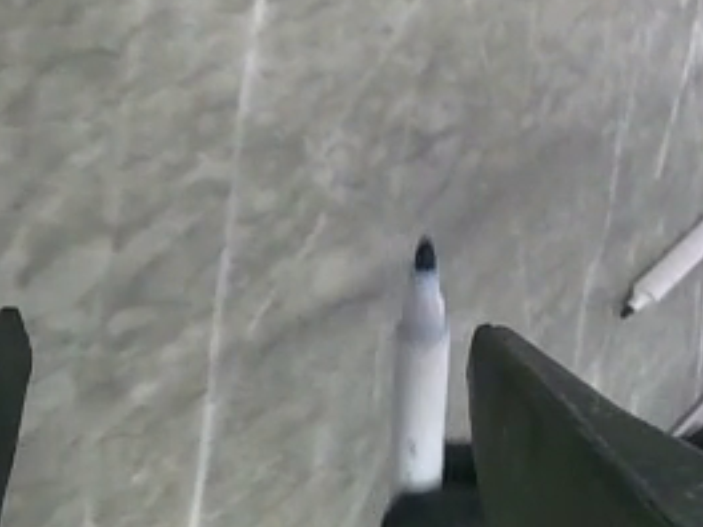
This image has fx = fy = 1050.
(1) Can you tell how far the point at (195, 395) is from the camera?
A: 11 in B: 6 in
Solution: A: 11 in
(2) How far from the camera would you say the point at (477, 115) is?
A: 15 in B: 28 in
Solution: A: 15 in
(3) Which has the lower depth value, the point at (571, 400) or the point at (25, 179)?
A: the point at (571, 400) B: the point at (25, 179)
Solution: A: the point at (571, 400)
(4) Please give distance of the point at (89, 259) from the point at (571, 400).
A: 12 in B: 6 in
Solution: B: 6 in
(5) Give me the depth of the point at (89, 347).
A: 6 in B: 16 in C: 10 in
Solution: C: 10 in
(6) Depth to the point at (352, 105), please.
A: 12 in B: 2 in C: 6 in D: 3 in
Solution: A: 12 in
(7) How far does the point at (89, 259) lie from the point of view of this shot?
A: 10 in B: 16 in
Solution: A: 10 in
